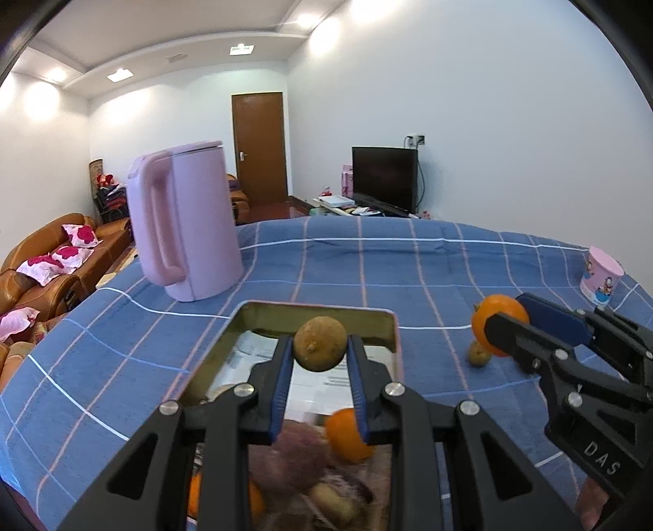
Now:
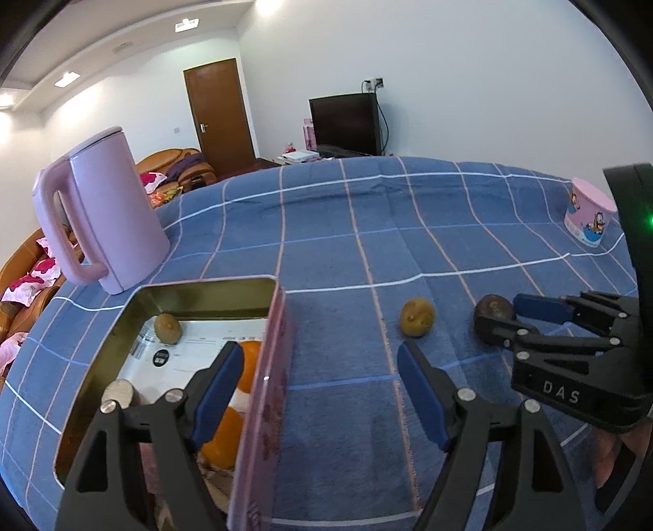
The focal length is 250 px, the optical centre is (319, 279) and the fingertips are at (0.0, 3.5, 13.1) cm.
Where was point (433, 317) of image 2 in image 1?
[491, 353]
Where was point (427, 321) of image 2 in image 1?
[488, 355]
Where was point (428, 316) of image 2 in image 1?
[489, 352]
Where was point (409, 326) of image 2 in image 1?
[477, 357]
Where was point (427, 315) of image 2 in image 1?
[488, 351]
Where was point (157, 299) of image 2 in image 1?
[258, 315]
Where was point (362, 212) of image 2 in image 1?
[426, 268]
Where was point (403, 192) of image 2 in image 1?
[458, 254]
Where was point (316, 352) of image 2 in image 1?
[411, 373]
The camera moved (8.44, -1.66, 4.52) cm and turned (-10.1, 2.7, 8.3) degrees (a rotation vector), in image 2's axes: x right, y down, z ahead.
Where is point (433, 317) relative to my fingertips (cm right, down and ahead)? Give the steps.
Match in image 1: (491, 353)
Lens distortion: too large to triangulate
Depth ≈ 16.7 cm
Right of the camera ≈ 8.3 cm
Down from the camera ≈ 2.8 cm
From the fingertips = (right, down, depth) − fingertips = (8.3, 2.8, 16.7) − (0.0, 3.5, 13.1) = (8.3, -0.7, 3.6) cm
Between the fingers? no
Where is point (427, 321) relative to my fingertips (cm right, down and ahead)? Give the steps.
Match in image 1: (488, 355)
Lens distortion: too large to triangulate
Depth ≈ 16.3 cm
Right of the camera ≈ 7.6 cm
Down from the camera ≈ 3.0 cm
From the fingertips = (right, down, depth) − fingertips = (7.6, 3.0, 16.3) − (0.0, 3.5, 13.1) = (7.6, -0.5, 3.2) cm
Between the fingers? no
